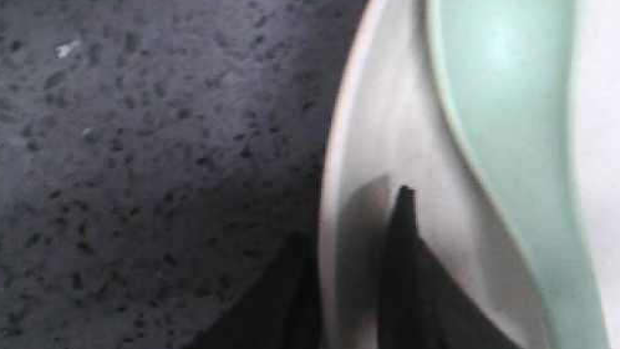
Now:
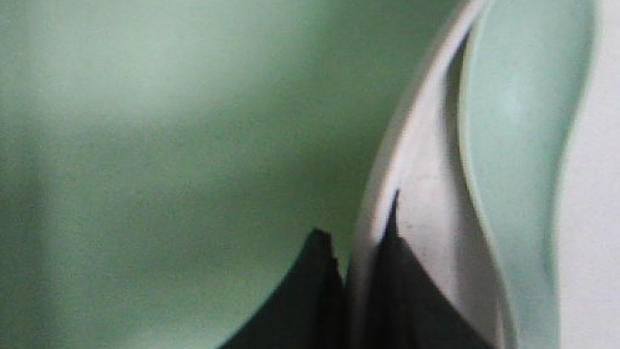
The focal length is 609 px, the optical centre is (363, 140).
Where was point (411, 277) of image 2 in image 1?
on the gripper
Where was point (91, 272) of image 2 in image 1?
out of view
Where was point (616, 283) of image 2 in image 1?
out of view
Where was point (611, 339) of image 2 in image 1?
out of view
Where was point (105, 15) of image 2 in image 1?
out of view
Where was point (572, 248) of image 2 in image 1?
out of view
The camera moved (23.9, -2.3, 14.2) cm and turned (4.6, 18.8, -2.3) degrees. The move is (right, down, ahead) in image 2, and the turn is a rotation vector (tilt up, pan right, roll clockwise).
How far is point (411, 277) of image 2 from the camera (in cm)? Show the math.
In image 1: it moves with the camera, so can't triangulate
Estimated depth ≈ 10.1 cm
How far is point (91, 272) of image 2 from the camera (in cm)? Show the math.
In image 1: out of view, so can't triangulate
Estimated depth ≈ 15.0 cm
